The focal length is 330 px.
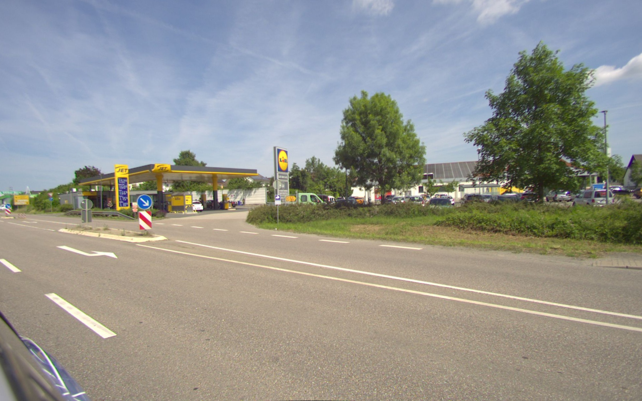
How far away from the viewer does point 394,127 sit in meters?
19.2

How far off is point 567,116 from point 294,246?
16720 mm

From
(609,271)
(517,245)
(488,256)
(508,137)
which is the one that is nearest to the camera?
(609,271)

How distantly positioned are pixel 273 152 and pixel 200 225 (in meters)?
8.45

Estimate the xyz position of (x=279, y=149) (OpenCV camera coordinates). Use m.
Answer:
(-3.14, -4.21, 28.74)

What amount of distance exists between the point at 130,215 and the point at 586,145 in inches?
1483

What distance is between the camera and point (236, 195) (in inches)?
2651

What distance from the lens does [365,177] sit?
1978 centimetres

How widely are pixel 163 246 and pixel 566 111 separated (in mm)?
20400

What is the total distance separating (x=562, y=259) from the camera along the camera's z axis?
315 inches

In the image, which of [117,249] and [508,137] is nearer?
[117,249]

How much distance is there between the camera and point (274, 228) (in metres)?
19.4

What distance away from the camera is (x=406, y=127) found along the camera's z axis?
71.2 ft

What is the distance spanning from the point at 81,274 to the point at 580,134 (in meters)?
21.0

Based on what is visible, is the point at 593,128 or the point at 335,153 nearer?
the point at 593,128

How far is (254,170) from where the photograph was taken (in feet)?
170

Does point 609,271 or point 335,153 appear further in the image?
point 335,153

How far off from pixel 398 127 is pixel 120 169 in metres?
34.3

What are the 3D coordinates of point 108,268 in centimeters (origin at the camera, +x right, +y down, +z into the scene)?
(-503, 163, 808)

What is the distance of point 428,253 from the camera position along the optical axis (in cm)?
921

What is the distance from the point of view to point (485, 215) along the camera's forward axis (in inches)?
583

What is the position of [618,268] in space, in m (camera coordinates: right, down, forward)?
(6.10, 1.36, 6.74)

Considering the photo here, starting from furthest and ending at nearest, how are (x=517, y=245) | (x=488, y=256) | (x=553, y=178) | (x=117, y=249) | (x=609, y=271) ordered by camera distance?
(x=553, y=178), (x=117, y=249), (x=517, y=245), (x=488, y=256), (x=609, y=271)
